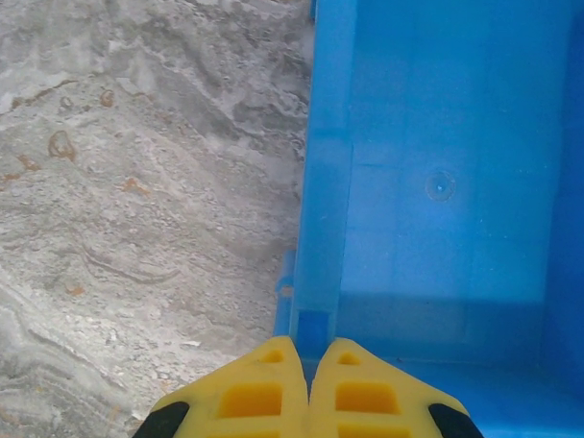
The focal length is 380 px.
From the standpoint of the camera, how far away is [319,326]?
0.316 feet

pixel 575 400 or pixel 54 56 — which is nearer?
pixel 575 400

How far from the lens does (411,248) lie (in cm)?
19.3

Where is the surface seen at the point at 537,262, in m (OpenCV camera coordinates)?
(0.130, 0.023, 0.194)

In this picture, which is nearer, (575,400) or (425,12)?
(575,400)

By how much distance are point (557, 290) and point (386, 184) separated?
0.103 metres

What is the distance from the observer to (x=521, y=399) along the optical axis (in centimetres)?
16.5

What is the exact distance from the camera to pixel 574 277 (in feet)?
0.586

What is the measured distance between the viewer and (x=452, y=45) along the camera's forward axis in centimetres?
19.2

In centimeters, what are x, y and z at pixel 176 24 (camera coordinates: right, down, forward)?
(-6.0, -10.0, 19.6)

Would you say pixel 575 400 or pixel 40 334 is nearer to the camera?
pixel 575 400

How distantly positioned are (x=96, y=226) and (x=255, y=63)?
0.118 metres

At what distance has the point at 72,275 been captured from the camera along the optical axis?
19.8 centimetres

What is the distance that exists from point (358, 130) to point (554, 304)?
0.442ft

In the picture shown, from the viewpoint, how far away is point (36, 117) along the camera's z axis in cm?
19.6

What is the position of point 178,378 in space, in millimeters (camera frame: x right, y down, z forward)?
(-60, 85, 200)

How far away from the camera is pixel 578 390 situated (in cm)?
16.9

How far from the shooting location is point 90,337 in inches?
7.83

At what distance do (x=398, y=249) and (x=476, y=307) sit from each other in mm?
52

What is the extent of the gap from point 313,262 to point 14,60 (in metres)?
0.199

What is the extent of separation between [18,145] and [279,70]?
0.460 feet
